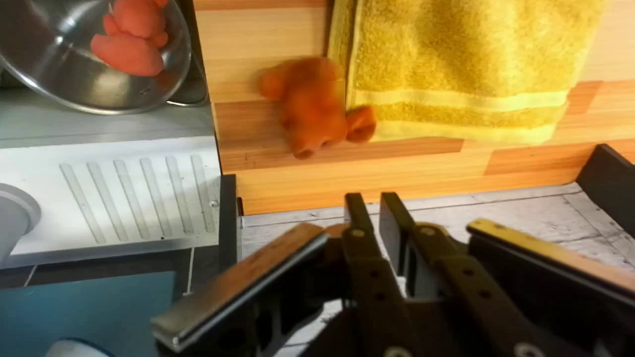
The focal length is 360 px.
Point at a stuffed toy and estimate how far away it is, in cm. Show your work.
Pixel: (300, 83)
Edge pixels: (294, 60), (338, 142)
Apparent size = sqrt((338 - 294)**2 + (142 - 60)**2) = 93 px
Actual size ~ 6.1 cm
Depth = focal length * actual size / apparent size = 360 * 6.1 / 93 = 23.6 cm
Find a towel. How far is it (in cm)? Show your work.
Pixel: (462, 66)
Edge pixels: (345, 72), (579, 72)
Apparent size = 579 - 345 = 234 px
Actual size ~ 16.7 cm
Depth = focal length * actual size / apparent size = 360 * 16.7 / 234 = 25.7 cm
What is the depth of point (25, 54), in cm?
25.7
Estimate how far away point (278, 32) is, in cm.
22.6
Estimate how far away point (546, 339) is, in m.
0.07
